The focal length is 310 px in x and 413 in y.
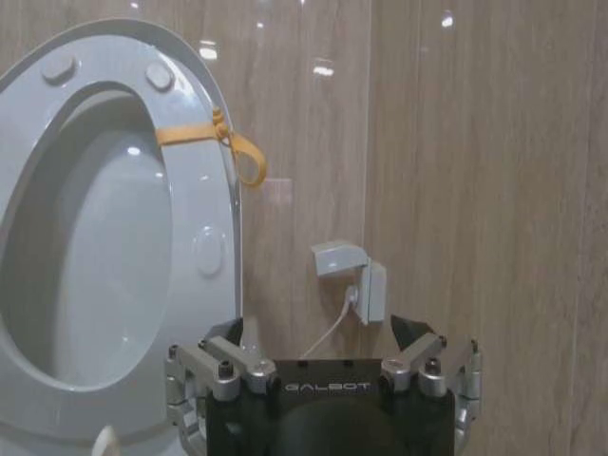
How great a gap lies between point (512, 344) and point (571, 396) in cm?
7.7

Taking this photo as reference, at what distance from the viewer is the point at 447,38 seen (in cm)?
53.0

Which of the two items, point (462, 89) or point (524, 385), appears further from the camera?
point (462, 89)

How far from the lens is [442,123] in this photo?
0.543 metres

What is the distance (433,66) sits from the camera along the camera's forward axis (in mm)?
577

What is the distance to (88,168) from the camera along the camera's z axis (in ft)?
1.460

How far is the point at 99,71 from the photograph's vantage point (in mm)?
433

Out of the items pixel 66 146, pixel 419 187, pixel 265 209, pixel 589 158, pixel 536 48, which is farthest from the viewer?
pixel 265 209

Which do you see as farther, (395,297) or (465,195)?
(395,297)

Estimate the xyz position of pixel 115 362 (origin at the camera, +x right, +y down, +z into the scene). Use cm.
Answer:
(-26.8, 13.7, 42.5)

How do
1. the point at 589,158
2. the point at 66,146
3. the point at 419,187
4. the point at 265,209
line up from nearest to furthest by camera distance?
1. the point at 589,158
2. the point at 66,146
3. the point at 419,187
4. the point at 265,209

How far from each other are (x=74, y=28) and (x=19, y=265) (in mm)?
287

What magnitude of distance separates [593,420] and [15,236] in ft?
2.120

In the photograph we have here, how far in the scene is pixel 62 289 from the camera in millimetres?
418

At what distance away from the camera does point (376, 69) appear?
800mm

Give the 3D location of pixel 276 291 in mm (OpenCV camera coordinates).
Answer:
(-73, 108, 753)

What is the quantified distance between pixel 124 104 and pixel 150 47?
76mm

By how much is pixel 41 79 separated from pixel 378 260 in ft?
2.207

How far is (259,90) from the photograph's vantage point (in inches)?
30.18

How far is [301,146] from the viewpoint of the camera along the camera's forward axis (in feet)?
2.540

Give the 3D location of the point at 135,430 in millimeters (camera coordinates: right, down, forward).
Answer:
(-208, 181, 367)

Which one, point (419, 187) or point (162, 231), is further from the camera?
point (419, 187)

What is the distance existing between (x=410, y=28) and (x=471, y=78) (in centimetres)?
26.5
